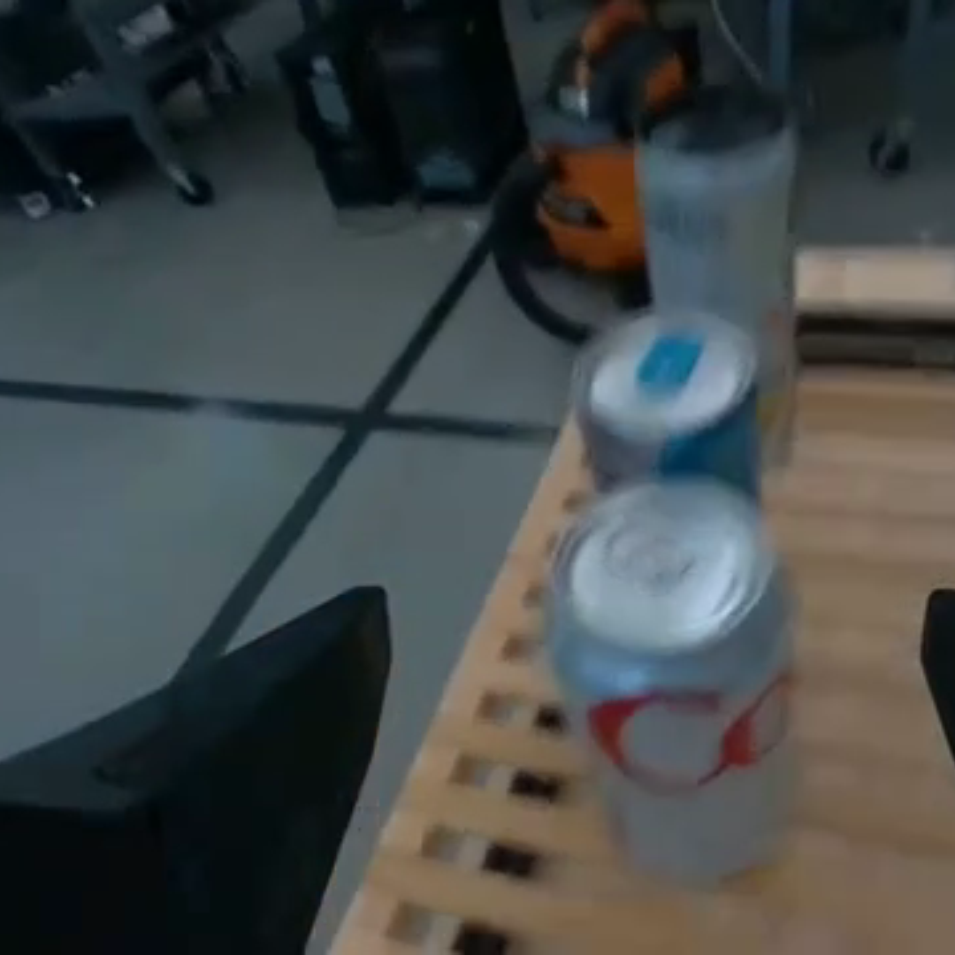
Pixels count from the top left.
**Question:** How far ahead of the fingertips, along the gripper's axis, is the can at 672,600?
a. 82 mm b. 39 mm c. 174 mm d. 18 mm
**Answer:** a

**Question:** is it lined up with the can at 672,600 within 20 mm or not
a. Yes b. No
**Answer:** b

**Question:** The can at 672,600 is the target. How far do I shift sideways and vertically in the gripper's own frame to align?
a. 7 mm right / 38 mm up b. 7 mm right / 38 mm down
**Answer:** b

